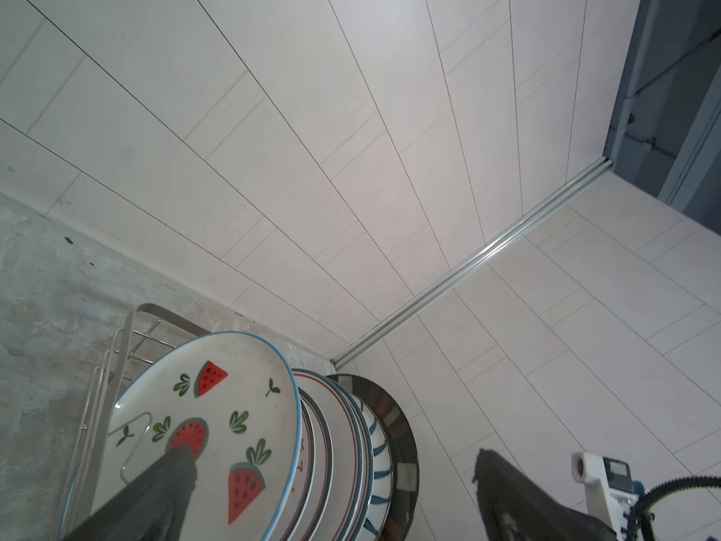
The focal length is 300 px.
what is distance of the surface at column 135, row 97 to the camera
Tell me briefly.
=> I'd say 0.378 m.
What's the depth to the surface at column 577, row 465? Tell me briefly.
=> Roughly 0.400 m from the viewpoint.
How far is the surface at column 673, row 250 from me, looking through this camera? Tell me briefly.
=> Roughly 0.787 m from the viewpoint.
